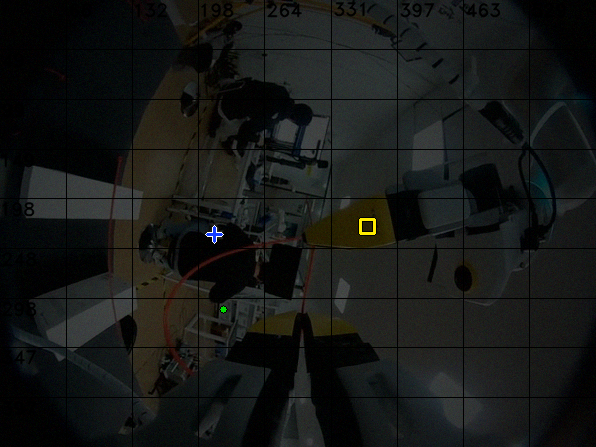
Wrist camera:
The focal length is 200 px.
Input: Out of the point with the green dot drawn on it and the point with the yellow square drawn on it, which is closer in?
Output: The nearer one is the point with the yellow square drawn on it.
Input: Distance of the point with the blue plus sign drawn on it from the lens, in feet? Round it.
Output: It's 9 feet away.
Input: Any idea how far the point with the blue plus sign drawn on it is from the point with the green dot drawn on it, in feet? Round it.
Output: Around 8 feet, point to point.
